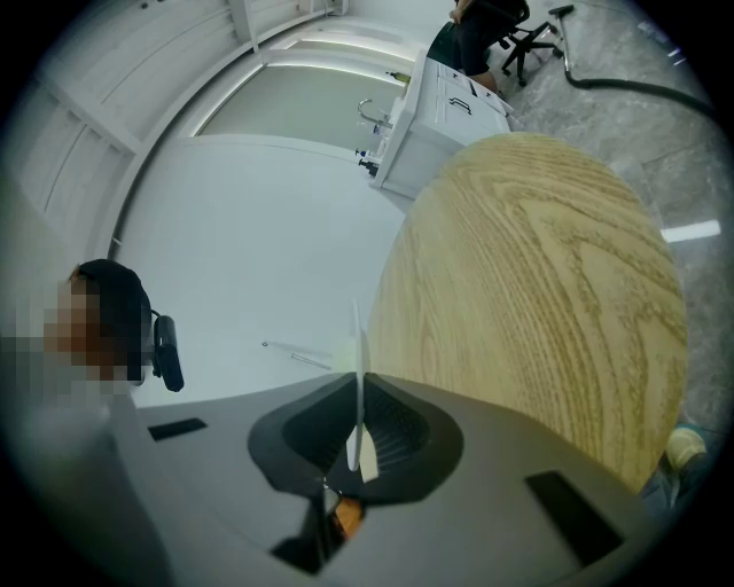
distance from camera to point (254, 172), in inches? 30.9 in
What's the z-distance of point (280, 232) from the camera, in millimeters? 813 mm
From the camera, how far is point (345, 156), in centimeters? 87.1 cm
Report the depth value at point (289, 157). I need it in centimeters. 81.9 cm
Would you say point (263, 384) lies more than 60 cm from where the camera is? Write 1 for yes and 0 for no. 1
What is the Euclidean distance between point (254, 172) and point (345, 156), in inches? 21.6 in
